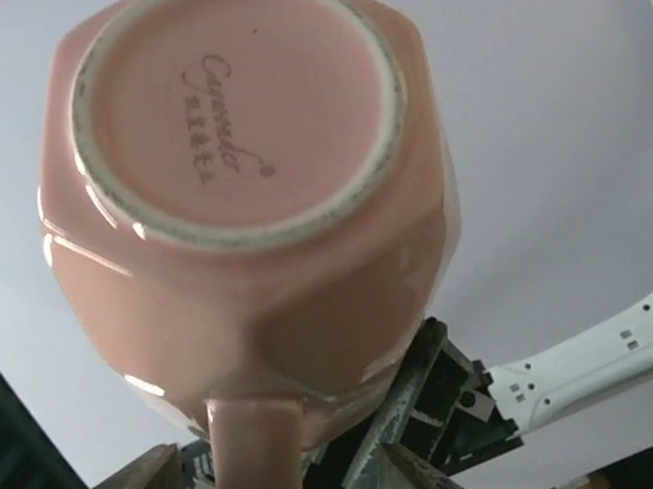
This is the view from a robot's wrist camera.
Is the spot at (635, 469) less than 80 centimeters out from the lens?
Nope.

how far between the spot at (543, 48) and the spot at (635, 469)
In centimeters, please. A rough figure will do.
It comes to 128 centimeters.

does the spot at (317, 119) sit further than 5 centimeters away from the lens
Yep.

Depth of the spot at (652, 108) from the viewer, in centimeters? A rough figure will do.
76 centimeters or so.

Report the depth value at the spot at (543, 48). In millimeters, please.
Around 733 millimeters.

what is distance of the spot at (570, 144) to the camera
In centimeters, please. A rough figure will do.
Somewhere near 77 centimeters.

